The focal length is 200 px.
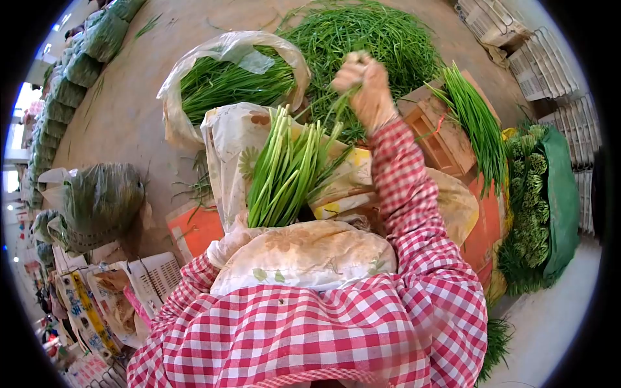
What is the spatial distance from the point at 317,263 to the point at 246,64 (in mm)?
695

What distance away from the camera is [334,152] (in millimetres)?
500

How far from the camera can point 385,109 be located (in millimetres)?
249

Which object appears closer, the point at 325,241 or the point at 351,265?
the point at 351,265

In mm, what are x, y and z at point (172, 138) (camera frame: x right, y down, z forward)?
(-485, -210, 589)

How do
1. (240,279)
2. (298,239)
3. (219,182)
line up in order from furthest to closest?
(219,182), (298,239), (240,279)

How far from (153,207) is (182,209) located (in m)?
0.223

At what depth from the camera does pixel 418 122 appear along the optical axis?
22.65 inches

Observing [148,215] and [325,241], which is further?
[148,215]

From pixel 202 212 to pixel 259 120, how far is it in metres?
0.610

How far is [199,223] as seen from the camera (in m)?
0.801

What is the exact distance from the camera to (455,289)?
0.123 m

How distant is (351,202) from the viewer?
34.6 centimetres

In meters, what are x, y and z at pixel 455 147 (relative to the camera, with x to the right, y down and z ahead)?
(0.458, -0.148, 0.460)

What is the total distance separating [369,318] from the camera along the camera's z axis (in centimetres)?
10.8

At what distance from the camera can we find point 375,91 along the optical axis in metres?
0.243

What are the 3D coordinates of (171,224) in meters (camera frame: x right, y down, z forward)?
(-0.672, 0.144, 0.828)

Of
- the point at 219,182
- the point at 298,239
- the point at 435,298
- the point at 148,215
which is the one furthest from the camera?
the point at 148,215

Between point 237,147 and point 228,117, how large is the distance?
0.072m

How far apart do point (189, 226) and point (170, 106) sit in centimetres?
54.2

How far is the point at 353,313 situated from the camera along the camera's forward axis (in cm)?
12.2

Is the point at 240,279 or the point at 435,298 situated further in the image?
the point at 240,279

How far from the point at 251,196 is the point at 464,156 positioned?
61.6cm
